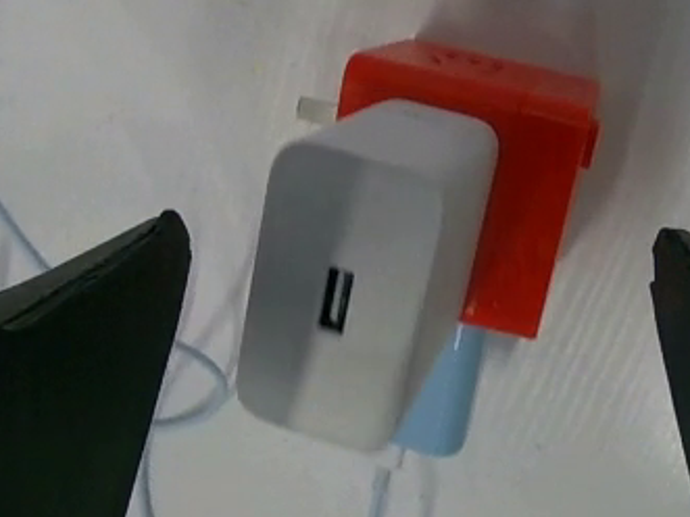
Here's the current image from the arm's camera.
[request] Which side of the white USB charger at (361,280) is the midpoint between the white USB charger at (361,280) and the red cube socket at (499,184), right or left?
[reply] right
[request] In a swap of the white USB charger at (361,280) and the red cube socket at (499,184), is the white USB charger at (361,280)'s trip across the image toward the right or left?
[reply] right
